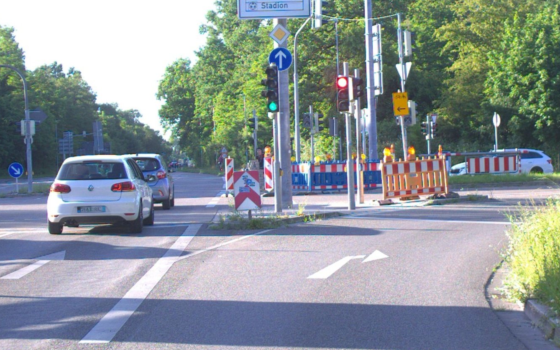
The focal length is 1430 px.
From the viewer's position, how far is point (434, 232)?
1022 inches

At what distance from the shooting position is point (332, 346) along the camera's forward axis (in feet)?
37.5

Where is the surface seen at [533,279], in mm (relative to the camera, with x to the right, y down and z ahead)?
(2772, 1142, 15648)

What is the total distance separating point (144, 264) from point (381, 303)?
564 cm

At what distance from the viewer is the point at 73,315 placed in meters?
14.0

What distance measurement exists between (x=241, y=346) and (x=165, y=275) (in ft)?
21.9

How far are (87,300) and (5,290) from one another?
1629mm

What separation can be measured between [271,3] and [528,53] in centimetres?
4659

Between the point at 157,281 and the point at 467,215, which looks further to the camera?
the point at 467,215

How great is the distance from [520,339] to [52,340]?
390 cm

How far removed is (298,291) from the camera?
53.0 feet

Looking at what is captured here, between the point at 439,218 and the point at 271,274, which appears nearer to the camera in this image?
the point at 271,274

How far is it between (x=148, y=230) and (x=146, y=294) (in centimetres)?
1114

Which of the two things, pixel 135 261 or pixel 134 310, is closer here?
pixel 134 310

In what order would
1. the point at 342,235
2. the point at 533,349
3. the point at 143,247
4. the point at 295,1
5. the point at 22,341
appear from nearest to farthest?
the point at 533,349
the point at 22,341
the point at 143,247
the point at 342,235
the point at 295,1

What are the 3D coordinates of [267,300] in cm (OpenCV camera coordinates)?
(-14, 132, 1511)

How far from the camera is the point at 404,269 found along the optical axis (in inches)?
741

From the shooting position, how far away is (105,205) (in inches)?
1032

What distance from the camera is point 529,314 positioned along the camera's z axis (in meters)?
13.8

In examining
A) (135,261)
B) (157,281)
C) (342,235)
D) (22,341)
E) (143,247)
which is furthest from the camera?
(342,235)

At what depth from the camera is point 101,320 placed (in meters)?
13.4

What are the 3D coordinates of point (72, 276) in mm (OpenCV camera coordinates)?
(-2654, 1289, 18323)

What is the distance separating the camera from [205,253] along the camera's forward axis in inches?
867
